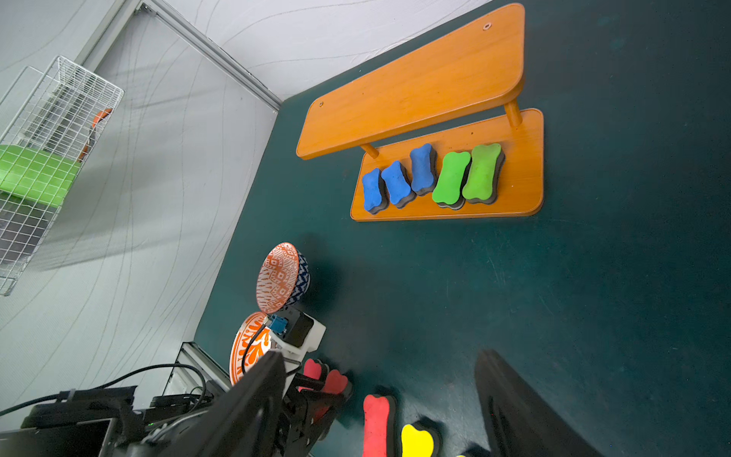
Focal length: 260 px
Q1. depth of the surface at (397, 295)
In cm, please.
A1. 36.1cm.

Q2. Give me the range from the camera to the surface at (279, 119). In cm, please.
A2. 83.1cm.

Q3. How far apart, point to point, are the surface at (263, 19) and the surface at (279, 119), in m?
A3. 0.263m.

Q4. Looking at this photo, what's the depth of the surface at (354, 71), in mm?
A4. 660mm.

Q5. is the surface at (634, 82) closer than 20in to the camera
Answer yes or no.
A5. Yes.

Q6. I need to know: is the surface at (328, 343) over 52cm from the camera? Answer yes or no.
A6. No.

